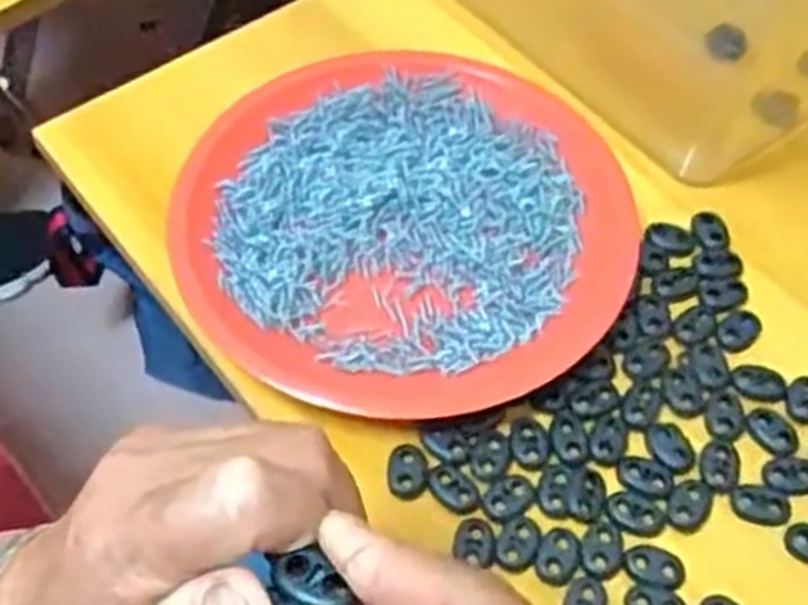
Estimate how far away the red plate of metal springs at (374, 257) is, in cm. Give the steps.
Edges: (167, 233), (639, 233)
True span ≈ 20.8 cm
Span in pixels = 639 − 167 = 472 px
Focal length ≈ 1000 px
Distance = focal length × true span ÷ span in pixels = 1000 × 20.8 ÷ 472 = 44.1 cm
